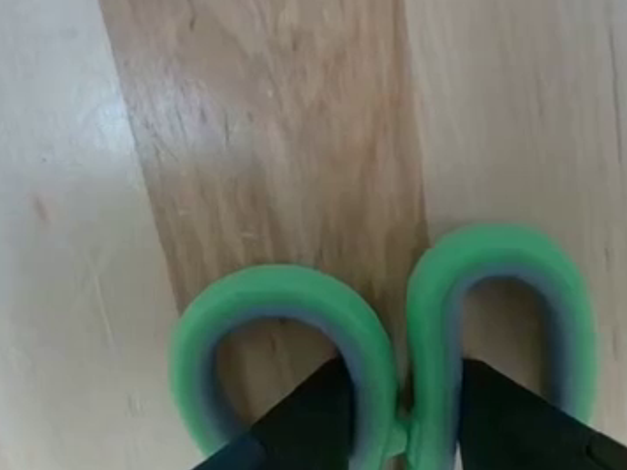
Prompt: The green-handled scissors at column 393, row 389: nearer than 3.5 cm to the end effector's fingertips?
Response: Yes.

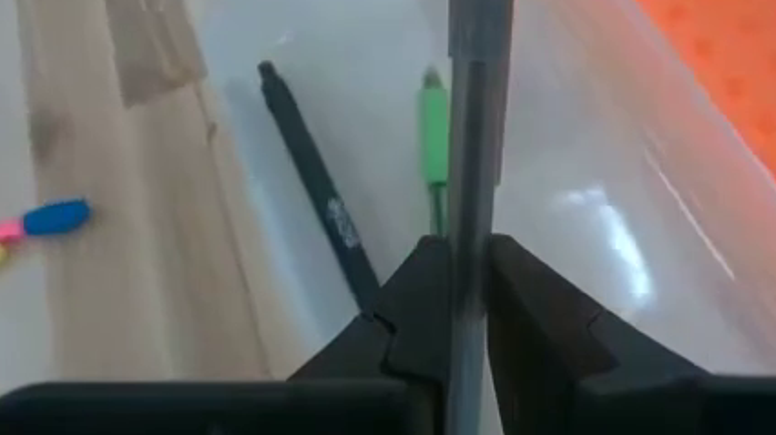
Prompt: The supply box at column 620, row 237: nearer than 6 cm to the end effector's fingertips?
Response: No.

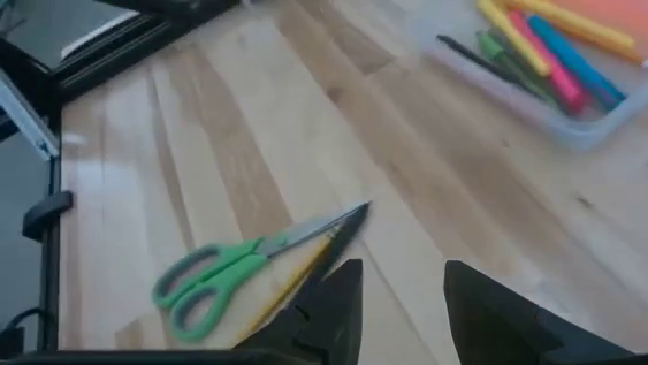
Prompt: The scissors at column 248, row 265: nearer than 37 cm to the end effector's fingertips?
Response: Yes.

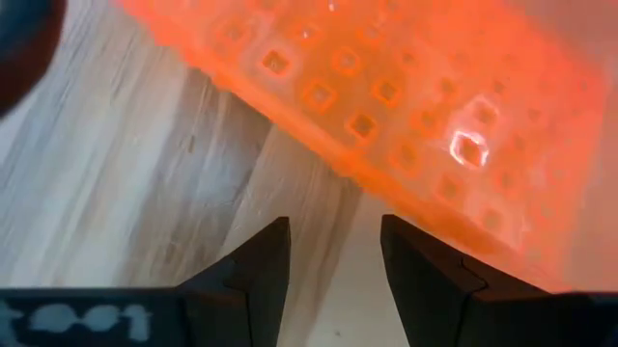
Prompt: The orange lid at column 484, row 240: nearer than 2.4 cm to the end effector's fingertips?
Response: No.

